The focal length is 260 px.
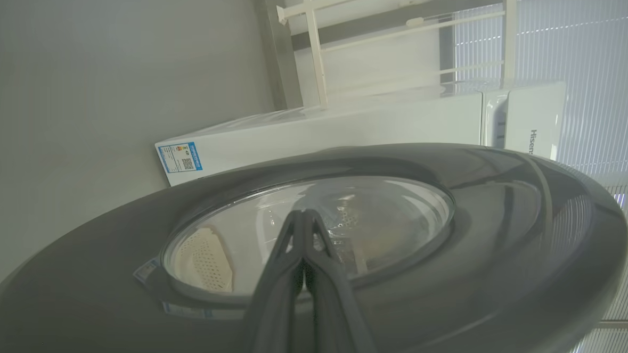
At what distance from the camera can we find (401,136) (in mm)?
449

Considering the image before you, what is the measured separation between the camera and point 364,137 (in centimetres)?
47.1

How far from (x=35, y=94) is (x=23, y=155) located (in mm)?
107

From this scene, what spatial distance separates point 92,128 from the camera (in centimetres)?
49.4

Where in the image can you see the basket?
[202, 259]

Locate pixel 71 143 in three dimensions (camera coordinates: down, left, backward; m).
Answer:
(-0.061, 0.450, -0.454)

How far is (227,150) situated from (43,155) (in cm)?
30.9

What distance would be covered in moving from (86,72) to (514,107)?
30.88 inches

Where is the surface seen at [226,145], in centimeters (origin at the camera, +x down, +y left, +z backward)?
(-6.7, 18.9, -55.4)

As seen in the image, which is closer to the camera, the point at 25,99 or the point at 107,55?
the point at 25,99

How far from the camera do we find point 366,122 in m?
0.459

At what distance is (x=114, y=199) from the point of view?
52.7 cm

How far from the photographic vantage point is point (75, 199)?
0.455 metres

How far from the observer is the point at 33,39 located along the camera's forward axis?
15.56 inches

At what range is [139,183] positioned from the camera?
58.8 centimetres

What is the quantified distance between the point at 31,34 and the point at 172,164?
0.336 meters
